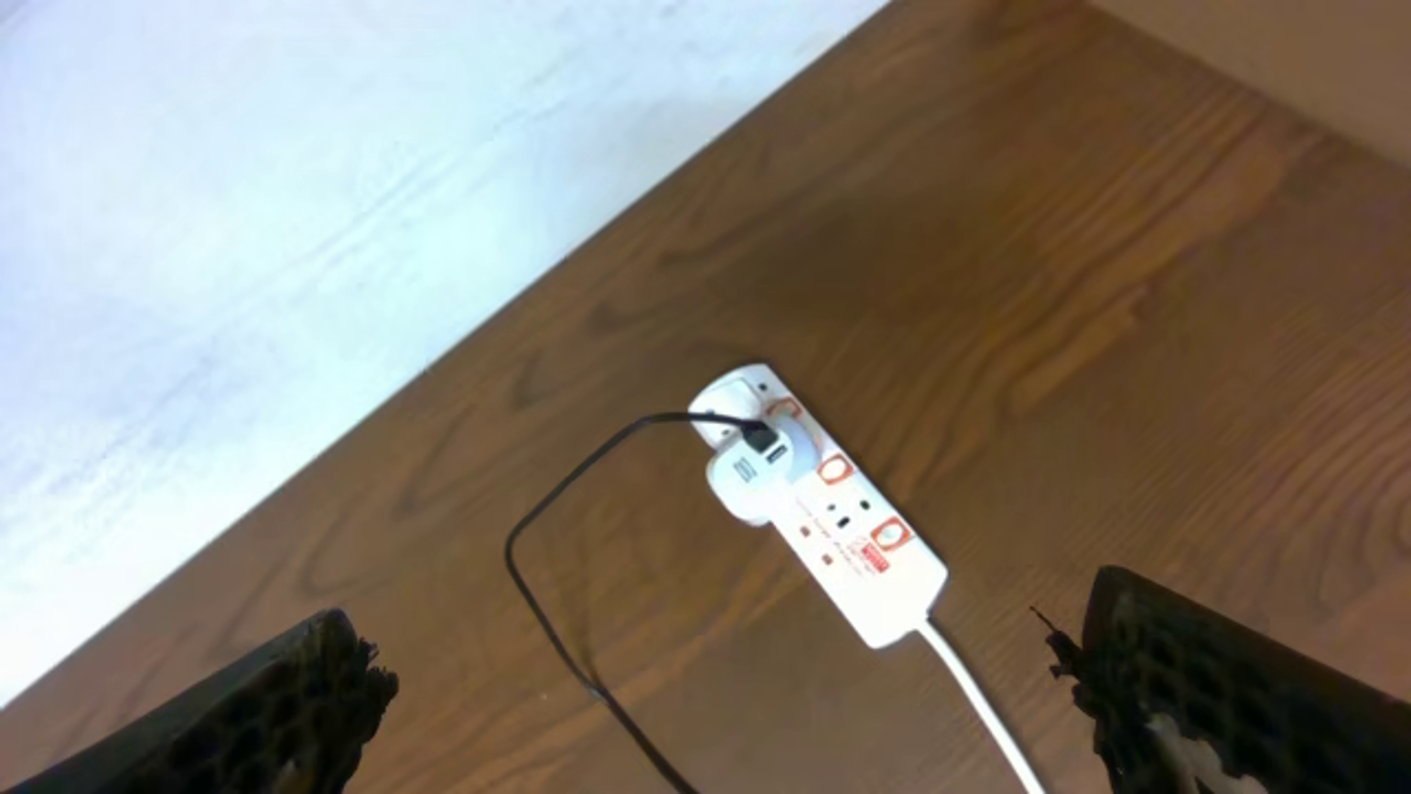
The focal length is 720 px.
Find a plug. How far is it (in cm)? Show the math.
Pixel: (766, 459)
Edges: (725, 505), (797, 424)
Size in the image = √((797 − 725)² + (505 − 424)²) = 108 px
True size ≈ 6.8 cm
Distance from the camera = focal length × true size ÷ size in the image = 720 × 6.8 ÷ 108 = 45.3 cm
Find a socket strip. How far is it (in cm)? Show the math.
Pixel: (874, 565)
Edges: (780, 534), (856, 467)
Size in the image = √((856 − 780)² + (534 − 467)²) = 101 px
True size ≈ 6.5 cm
Distance from the camera = focal length × true size ÷ size in the image = 720 × 6.5 ÷ 101 = 46.3 cm
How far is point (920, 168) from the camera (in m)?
0.557
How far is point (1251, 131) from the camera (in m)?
0.479
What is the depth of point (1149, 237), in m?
0.475
